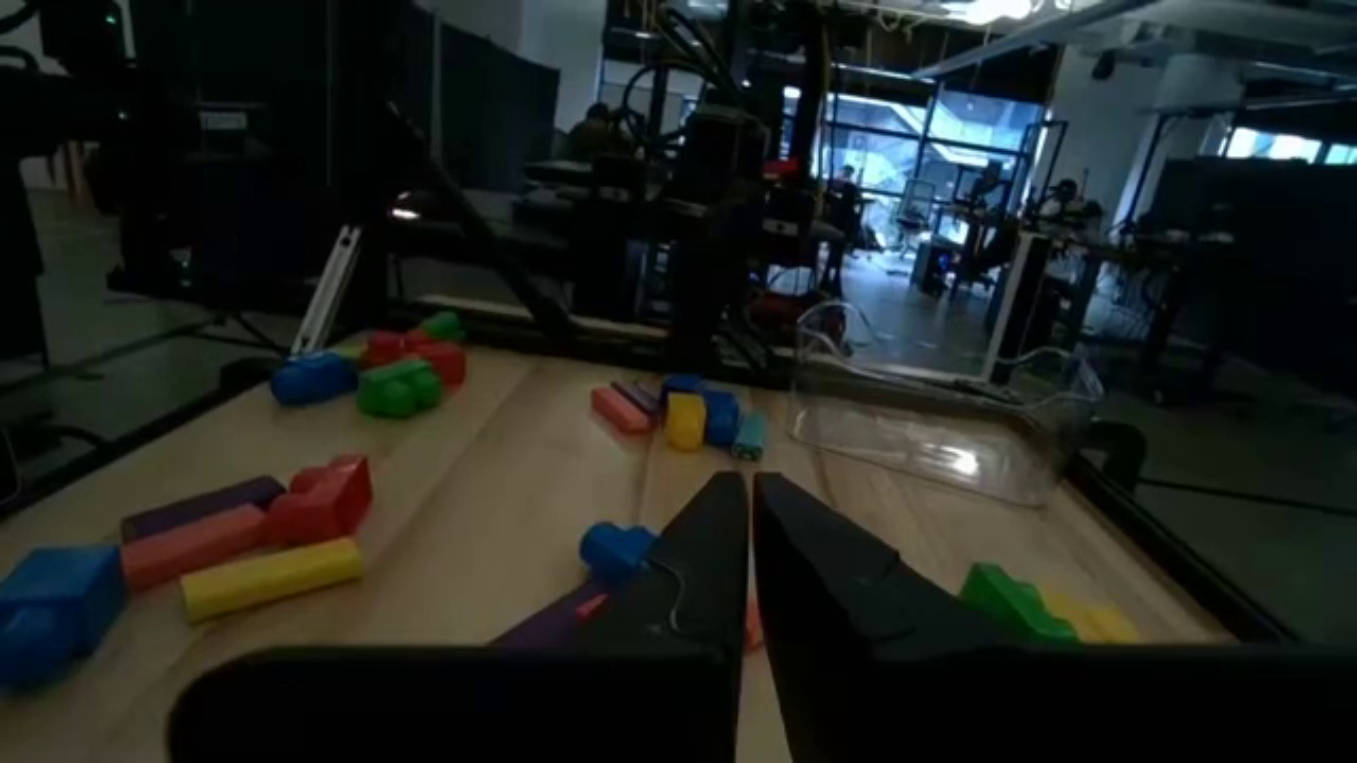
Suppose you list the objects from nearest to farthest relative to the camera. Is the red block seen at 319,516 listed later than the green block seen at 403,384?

No.

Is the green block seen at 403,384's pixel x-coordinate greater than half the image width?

No.

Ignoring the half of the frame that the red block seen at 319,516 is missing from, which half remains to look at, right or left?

Left.

